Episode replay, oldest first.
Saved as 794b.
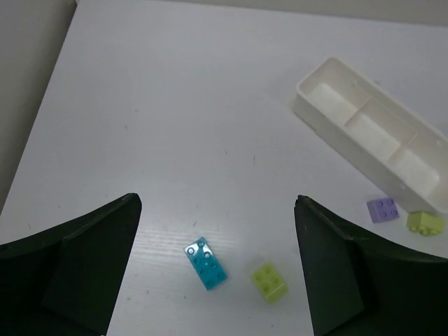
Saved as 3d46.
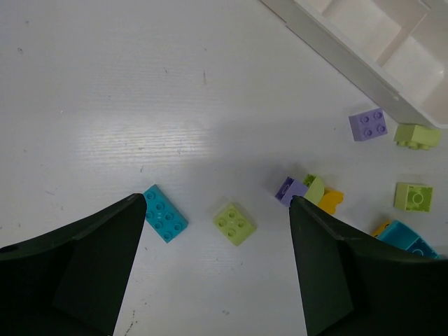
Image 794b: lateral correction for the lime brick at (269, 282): Right
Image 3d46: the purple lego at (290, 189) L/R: Right
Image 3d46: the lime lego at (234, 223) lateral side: Right
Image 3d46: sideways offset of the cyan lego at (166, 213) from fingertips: Left: 0.062 m
